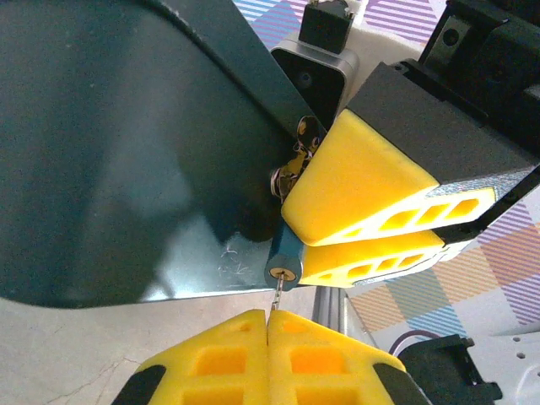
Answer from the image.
Operator: How far back from the lens is the spot at (475, 101)? Give it in cm. Tell me briefly.
Robot: It's 11.8 centimeters away.
Operator: the spot at (398, 23) vs the spot at (385, 289), which is further away
Tell me briefly.
Robot: The farther one is the spot at (385, 289).
Operator: Estimate the distance between the camera and the spot at (371, 135). Give it in cm. Tell me briefly.
Robot: The camera is 8.9 centimeters from the spot at (371, 135).
Operator: Which is farther away in this picture, the spot at (83, 341) or the spot at (464, 354)? Tell me briefly.
Robot: It would be the spot at (464, 354).
Operator: Is the spot at (499, 392) more distant from the camera than 20 centimeters?
Robot: Yep.
Operator: Roughly how far is the spot at (499, 392) from the spot at (398, 23) in the actual scene? Give it in cm. Tell me briefly.
Robot: Around 50.3 centimeters, point to point.
